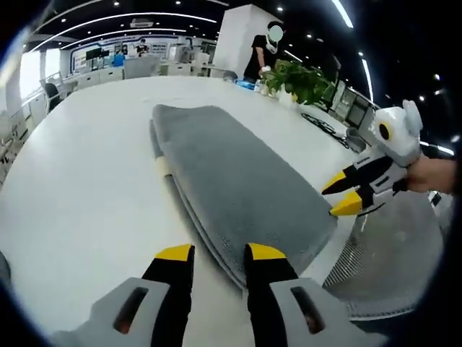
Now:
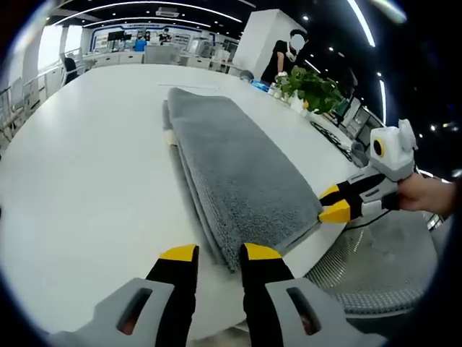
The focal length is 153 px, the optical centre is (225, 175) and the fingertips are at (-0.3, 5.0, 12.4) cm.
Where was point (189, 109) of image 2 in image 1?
[177, 126]
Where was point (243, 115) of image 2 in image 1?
[233, 121]
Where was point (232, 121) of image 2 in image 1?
[223, 130]
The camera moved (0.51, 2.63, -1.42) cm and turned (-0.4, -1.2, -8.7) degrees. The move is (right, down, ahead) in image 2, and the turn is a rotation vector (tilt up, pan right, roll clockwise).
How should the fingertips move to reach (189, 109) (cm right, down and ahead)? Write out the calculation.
Match in image 1: (177, 126)
Lens distortion: too large to triangulate
Estimated depth ≈ 26.5 cm
Right of the camera ≈ -6.9 cm
Down from the camera ≈ -12.5 cm
From the fingertips = (right, down, depth) − fingertips = (-6.9, -12.5, 26.5) − (-0.3, 5.0, 12.4) = (-6.6, -17.5, 14.1) cm
Is that point where the fingertips would close? no
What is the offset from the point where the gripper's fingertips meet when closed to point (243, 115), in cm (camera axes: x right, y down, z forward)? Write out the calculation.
Match in image 1: (233, 121)
Lens distortion: small
Without the rotation = (233, 121) rotated by (0.4, 1.2, 8.7) degrees = (244, 122)
Parallax in y = 122 − 115 = 7 px, too small to triangulate
Estimated depth ≈ 31.7 cm
Right of the camera ≈ 4.0 cm
Down from the camera ≈ -13.2 cm
From the fingertips = (right, down, depth) − fingertips = (4.0, -13.2, 31.7) − (-0.3, 5.0, 12.4) = (4.3, -18.2, 19.3) cm
Is that point where the fingertips would close? no
